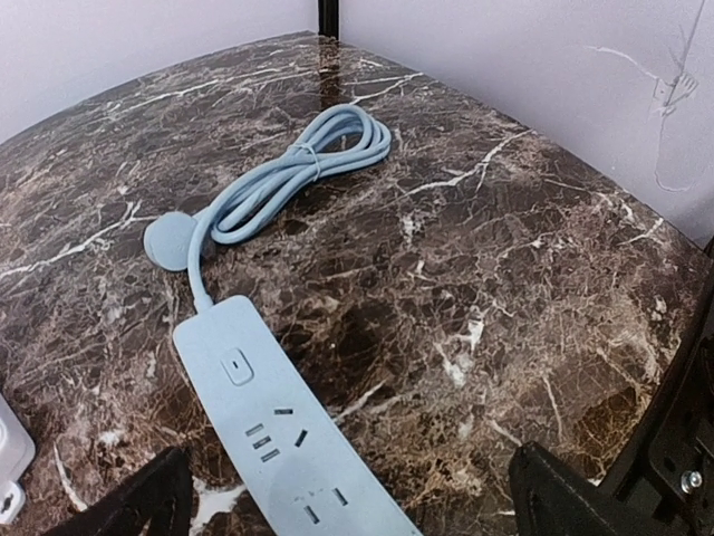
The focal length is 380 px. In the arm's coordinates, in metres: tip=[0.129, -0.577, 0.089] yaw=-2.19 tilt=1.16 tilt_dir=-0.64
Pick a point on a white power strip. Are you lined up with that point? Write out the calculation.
White power strip: at (304, 474)
Spot straight below the gripper: (351, 496)
Gap right in the image ~ -0.019 m
Gap up in the image ~ 0.009 m
Image right, in the arm's axes = (cos(yaw), sin(yaw)) = (cos(-2.19), sin(-2.19)) = (-0.580, -0.814)
Image up, in the arm's axes = (-sin(yaw), cos(yaw)) = (0.814, -0.580)
Move = gap right * image right + gap up * image up = -0.019 * (-0.580, -0.814) + 0.009 * (0.814, -0.580) = (0.018, 0.010) m
New position = tip + move = (0.129, -0.577) + (0.018, 0.010) = (0.147, -0.567) m
Length of the move = sqrt(0.018**2 + 0.010**2) = 0.021 m
Lined up (within 0.02 m)? 0.021 >= 0.02, so no
